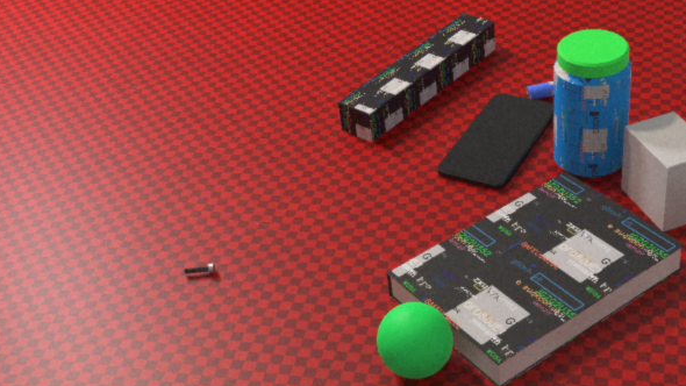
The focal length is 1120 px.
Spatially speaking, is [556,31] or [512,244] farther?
[556,31]

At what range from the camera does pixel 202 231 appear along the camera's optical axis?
39.96 inches

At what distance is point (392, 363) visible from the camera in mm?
821

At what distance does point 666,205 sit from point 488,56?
0.333 metres

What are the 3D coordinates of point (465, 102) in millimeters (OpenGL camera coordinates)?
(124, 91, -1134)

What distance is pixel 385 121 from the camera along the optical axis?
110.0 centimetres

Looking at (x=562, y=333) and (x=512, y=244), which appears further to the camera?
(x=512, y=244)

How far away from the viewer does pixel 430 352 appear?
81.2cm

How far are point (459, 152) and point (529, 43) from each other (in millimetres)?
221

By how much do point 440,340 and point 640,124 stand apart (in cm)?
28.3

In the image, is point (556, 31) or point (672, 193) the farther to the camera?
point (556, 31)

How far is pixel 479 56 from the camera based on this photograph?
1190 mm

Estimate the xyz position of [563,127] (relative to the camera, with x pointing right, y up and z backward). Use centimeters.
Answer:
(19.5, 5.8, -99.2)

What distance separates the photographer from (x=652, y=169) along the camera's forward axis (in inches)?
36.59

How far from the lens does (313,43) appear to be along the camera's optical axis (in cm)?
126.3

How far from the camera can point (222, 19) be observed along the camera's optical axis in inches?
52.45

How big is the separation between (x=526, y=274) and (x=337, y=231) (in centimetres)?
18.7
